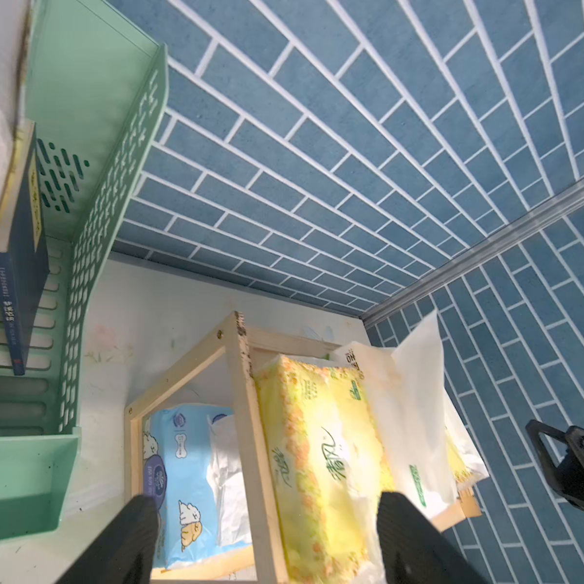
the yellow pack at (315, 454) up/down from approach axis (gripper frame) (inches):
down 3.0
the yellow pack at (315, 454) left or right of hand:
right
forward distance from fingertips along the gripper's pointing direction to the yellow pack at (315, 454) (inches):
3.2
